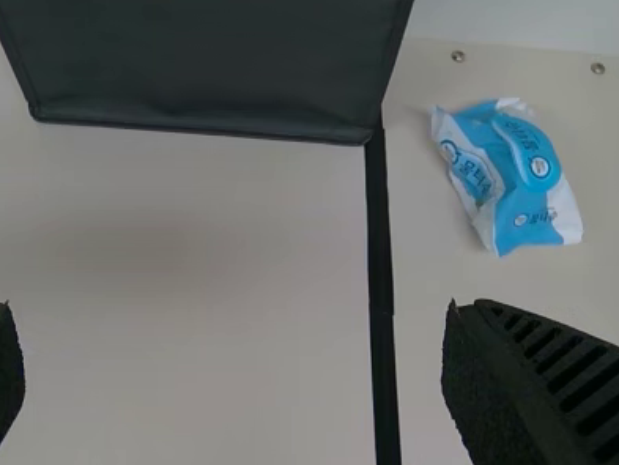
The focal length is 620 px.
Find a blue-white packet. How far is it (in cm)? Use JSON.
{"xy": [507, 178], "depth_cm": 46.4}
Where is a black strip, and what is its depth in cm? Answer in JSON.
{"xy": [378, 221], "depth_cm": 50.6}
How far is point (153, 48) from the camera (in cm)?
45.2
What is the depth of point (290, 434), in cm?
42.7
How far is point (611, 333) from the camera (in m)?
0.480
